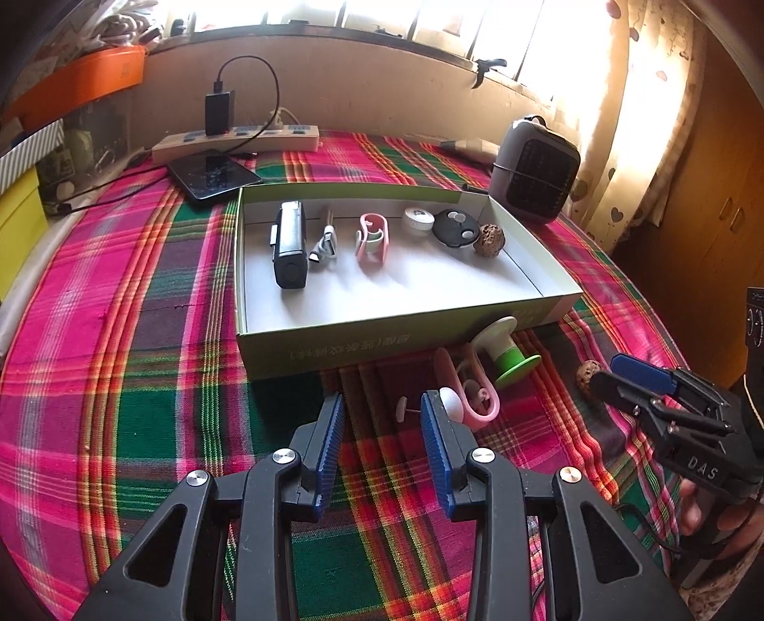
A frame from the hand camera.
Would the pink clip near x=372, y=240 take up more of the picture if it were relocated to the power strip's position?

No

If pixels are streamed from the bottom row upward, does the power strip arrive after the pink clip?

Yes

